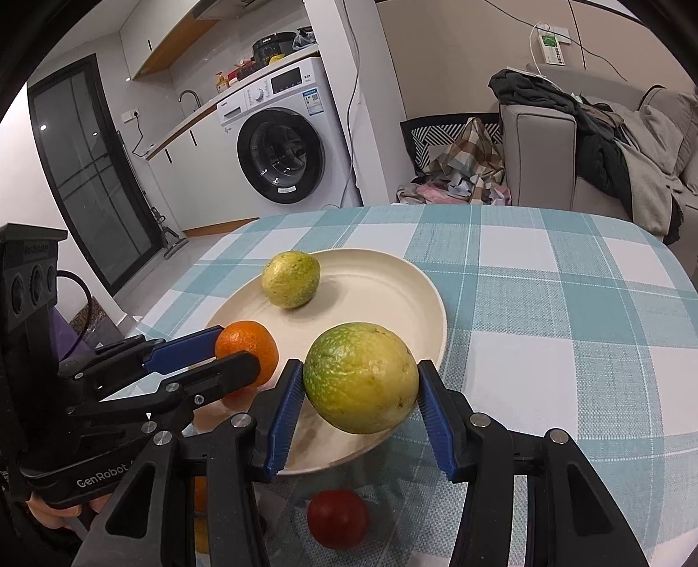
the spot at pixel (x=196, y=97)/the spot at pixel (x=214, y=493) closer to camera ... the spot at pixel (x=214, y=493)
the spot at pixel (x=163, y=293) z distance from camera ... 1.37 meters
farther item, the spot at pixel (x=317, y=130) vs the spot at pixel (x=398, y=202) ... the spot at pixel (x=398, y=202)
